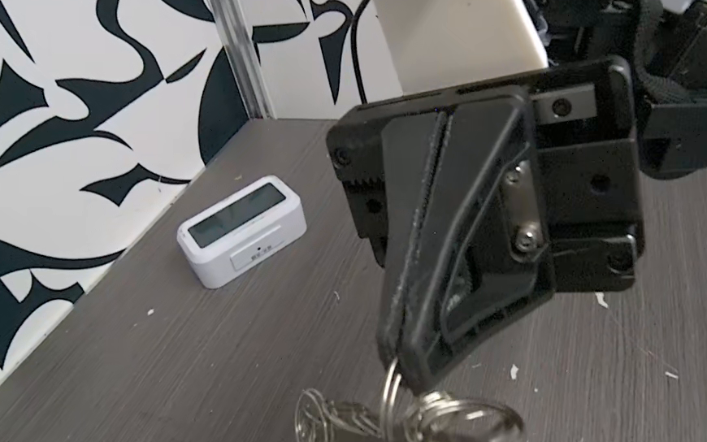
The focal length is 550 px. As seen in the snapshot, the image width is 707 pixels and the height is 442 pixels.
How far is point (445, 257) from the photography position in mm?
137

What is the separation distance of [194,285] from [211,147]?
1.055 ft

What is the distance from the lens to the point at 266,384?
49.3 cm

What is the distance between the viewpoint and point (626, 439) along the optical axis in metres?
0.385

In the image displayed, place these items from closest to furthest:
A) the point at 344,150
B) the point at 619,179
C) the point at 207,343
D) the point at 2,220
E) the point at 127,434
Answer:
the point at 619,179 → the point at 344,150 → the point at 127,434 → the point at 207,343 → the point at 2,220

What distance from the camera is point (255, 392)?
0.489 metres

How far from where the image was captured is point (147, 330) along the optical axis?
583 mm

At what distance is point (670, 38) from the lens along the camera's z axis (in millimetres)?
244

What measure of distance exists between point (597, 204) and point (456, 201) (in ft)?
0.199

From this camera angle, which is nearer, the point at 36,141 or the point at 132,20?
the point at 36,141

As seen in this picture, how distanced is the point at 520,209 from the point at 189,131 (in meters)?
0.743

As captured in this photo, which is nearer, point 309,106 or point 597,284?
point 597,284

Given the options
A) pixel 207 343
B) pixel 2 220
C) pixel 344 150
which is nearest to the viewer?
pixel 344 150

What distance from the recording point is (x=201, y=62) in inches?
33.56

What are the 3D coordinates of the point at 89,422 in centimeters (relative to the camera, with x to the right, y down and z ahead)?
(-24.1, 17.2, 50.5)

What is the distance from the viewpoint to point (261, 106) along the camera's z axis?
3.126ft

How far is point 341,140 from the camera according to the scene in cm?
19.6

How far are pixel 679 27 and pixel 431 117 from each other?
150 mm

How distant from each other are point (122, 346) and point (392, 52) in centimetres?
49.3

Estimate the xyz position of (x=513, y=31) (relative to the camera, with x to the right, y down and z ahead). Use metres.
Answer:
(0.051, -0.056, 0.170)

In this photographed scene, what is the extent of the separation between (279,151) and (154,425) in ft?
1.403

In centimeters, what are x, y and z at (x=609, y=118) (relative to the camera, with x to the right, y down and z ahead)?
(8.1, -3.1, 17.1)

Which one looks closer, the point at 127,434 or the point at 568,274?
the point at 568,274
